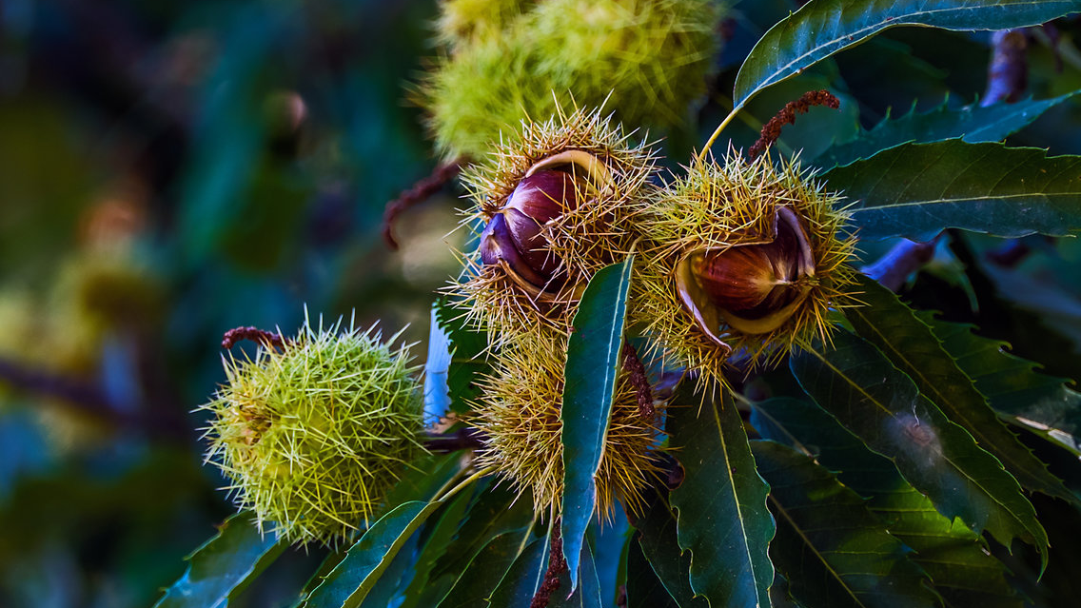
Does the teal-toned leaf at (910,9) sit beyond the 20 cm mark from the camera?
Yes
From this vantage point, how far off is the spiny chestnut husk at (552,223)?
Roughly 34.4 cm from the viewpoint.
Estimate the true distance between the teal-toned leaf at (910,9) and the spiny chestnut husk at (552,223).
Looks like 12.3 cm.
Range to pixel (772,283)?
It's about 32.9 cm away.
